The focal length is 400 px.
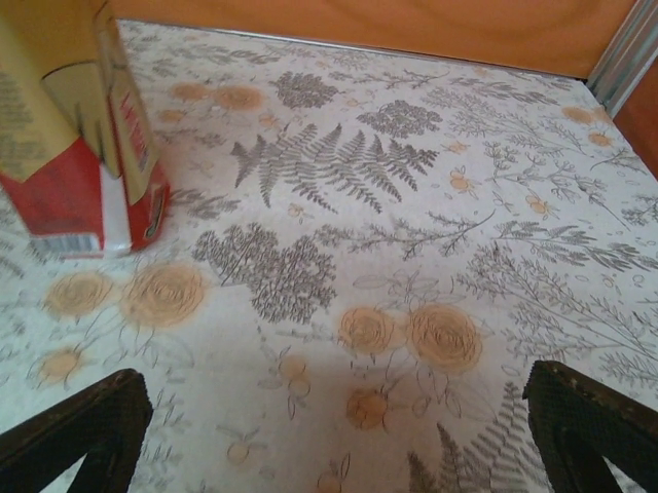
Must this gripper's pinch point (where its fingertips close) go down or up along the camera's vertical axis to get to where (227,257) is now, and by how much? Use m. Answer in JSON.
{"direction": "up", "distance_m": 0.028}

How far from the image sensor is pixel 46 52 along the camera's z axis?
0.14 metres

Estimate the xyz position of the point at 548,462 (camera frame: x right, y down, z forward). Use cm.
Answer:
(4.8, 4.7, 8.7)

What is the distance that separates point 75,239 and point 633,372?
294mm

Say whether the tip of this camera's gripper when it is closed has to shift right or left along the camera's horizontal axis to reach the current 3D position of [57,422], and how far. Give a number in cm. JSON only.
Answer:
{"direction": "left", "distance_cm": 4.8}

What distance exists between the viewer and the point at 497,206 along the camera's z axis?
28.0 centimetres

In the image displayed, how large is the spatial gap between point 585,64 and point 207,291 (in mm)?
505

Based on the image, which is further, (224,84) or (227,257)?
(224,84)

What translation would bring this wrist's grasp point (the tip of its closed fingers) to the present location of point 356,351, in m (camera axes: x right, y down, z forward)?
(0.011, 0.018, 0.101)

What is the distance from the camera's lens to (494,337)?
211mm

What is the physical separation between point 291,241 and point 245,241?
0.03 metres

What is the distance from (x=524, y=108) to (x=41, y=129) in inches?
15.12

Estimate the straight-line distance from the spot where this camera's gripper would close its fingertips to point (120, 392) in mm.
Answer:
48

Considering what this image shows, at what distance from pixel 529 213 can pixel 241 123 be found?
0.22 meters

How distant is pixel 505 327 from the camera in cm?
21.6

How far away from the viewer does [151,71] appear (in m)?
0.34

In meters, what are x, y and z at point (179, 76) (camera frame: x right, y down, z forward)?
(-0.130, -0.150, 0.343)

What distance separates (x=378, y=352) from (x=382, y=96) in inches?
9.90

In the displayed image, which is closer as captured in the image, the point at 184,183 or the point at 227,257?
the point at 227,257

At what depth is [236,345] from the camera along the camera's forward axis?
0.19 meters

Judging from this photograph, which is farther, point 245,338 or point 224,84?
point 224,84

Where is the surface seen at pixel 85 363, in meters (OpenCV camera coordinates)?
(-0.110, 0.051, 0.178)

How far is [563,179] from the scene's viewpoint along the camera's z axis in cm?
31.1

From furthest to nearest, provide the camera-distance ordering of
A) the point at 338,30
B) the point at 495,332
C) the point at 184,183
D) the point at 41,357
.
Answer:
the point at 338,30 > the point at 184,183 > the point at 495,332 > the point at 41,357

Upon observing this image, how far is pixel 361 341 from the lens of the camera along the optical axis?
20.1 cm

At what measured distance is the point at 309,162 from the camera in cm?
28.7

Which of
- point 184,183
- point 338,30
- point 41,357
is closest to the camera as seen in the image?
point 41,357
